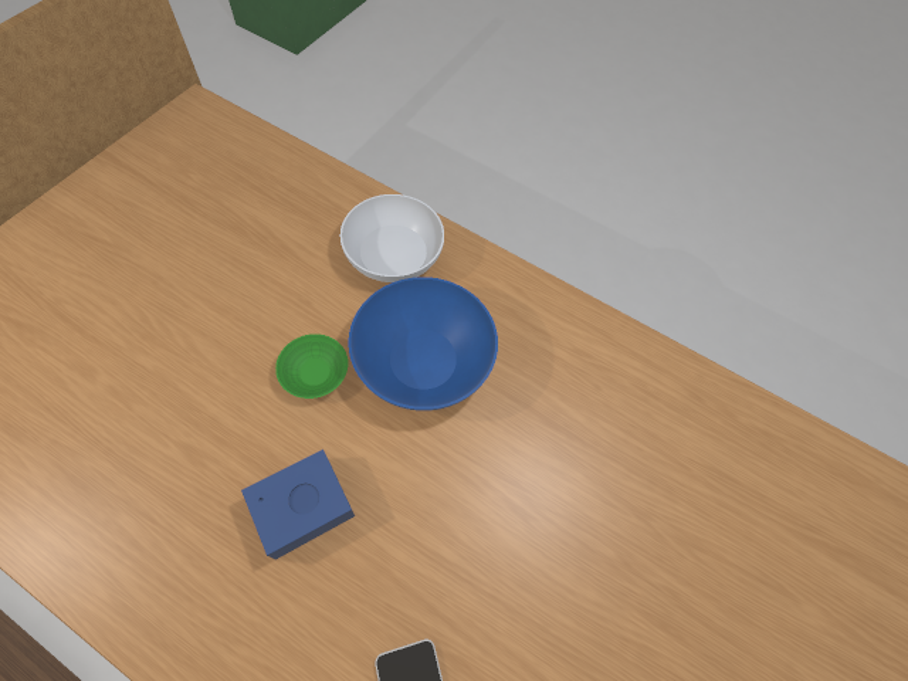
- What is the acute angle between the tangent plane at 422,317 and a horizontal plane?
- 40 deg
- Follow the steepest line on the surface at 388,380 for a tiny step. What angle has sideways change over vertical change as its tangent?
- 50 deg
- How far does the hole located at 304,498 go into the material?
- 4 mm
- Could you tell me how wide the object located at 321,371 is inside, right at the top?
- 103 mm
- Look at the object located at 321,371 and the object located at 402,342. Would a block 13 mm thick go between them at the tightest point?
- yes
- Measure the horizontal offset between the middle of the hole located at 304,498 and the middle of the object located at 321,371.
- 204 mm
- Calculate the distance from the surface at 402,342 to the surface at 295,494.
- 288 mm
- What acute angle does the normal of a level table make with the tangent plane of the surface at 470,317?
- 37 deg
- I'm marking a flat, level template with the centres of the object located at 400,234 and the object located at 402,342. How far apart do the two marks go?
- 214 mm
